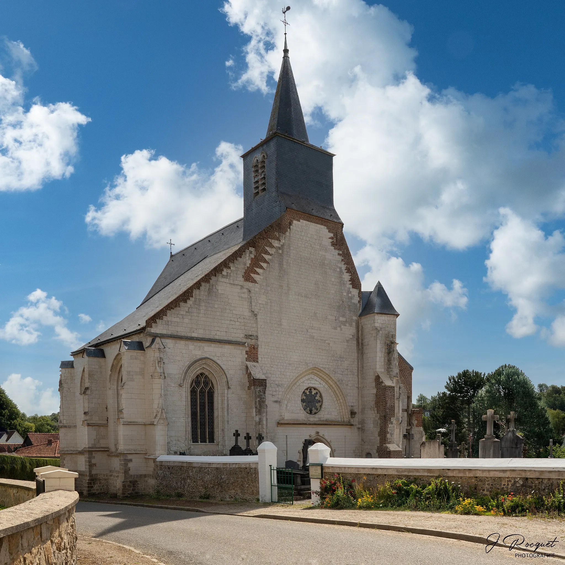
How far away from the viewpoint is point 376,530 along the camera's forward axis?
33.1 ft

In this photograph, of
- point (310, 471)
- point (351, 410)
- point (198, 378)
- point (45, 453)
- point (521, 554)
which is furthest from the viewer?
point (45, 453)

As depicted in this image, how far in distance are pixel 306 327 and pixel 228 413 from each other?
5465 mm

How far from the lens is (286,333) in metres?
24.5

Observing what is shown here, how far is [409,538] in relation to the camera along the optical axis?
911cm

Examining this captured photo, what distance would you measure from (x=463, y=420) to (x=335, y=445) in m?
30.2

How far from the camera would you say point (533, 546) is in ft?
26.1

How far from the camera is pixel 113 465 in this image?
845 inches

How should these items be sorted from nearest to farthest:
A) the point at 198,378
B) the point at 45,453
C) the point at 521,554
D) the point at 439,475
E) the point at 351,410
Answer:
the point at 521,554 < the point at 439,475 < the point at 198,378 < the point at 351,410 < the point at 45,453

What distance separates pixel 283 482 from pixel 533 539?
25.8 feet

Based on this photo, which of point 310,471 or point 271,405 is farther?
point 271,405

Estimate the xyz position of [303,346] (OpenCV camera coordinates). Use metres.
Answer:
(0.90, 2.78, 25.00)

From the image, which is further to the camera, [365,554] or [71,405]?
[71,405]

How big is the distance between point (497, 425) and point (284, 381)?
29.6 metres

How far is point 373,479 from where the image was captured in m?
13.1

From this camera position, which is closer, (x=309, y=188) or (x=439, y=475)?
(x=439, y=475)

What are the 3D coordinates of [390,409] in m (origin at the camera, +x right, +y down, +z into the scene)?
(4.68, 5.51, 25.11)

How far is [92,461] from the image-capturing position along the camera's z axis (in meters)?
22.2

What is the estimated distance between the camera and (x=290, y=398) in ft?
79.7

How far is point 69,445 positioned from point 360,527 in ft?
60.1

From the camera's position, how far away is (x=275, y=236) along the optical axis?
82.2 ft

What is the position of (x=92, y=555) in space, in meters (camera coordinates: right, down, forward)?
(-2.89, 4.16, 8.84)

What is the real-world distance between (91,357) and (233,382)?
5888 millimetres
